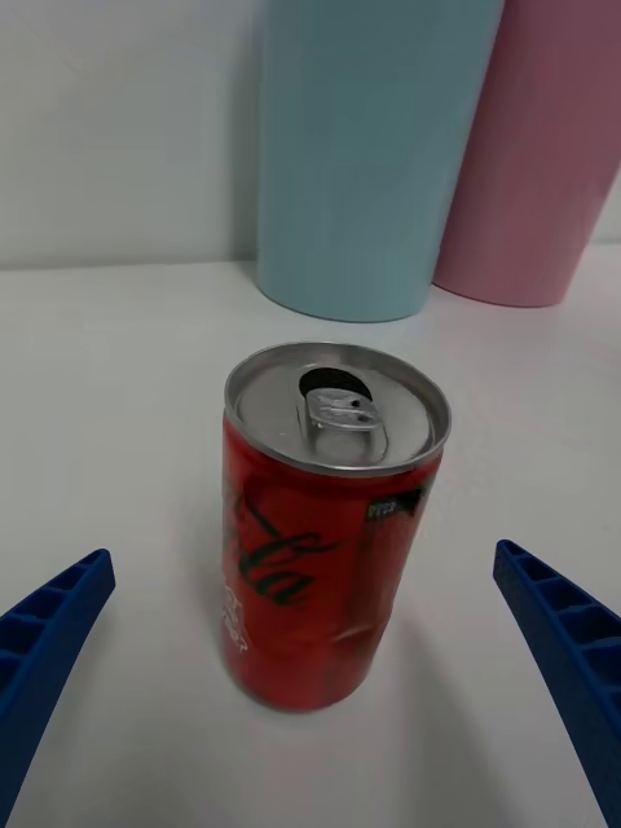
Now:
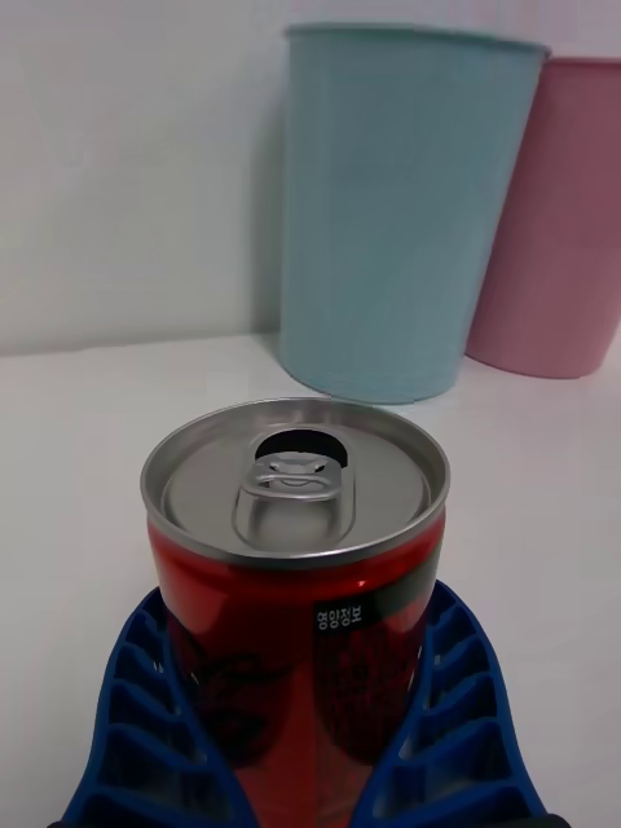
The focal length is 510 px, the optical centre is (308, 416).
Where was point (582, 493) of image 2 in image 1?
[532, 399]
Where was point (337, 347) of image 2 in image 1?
[309, 265]
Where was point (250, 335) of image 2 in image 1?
[229, 262]
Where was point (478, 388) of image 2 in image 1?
[445, 314]
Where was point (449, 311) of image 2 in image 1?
[416, 230]
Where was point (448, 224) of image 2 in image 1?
[414, 140]
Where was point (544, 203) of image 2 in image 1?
[511, 128]
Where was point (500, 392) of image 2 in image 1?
[466, 318]
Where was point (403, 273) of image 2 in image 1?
[371, 190]
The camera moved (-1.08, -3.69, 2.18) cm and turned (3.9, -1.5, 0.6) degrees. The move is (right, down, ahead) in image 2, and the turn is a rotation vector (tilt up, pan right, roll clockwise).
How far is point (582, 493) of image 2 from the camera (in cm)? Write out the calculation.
Match in image 1: (532, 399)
Lens distortion: small
Corrected for the turn = (532, 399) rotated by (-3.9, 1.5, -0.6) degrees = (548, 431)
Parallax in y = 431 − 493 = -62 px
Pixels from centre = 431 − 416 = 15 px
Depth = (focal length × move down − pixels from centre × move ahead) / parallax = (510 × (-3.69) − 15 × 2.18) / (-62) = (-1881.9 − 32.7) / (-62) = -1914.6 / (-62) = 30.9 cm
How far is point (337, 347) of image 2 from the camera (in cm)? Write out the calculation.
Match in image 1: (309, 265)
Lens distortion: small
Corrected for the turn = (309, 265) rotated by (-3.9, 1.5, -0.6) degrees = (321, 302)
Parallax in y = 302 − 347 = -45 px
Pixels from centre = 302 − 416 = -114 px
Depth = (focal length × move down − pixels from centre × move ahead) / parallax = (510 × (-3.69) − (-114) × 2.18) / (-45) = (-1881.9 − (-248.52)) / (-45) = -1633.38 / (-45) = 36.3 cm
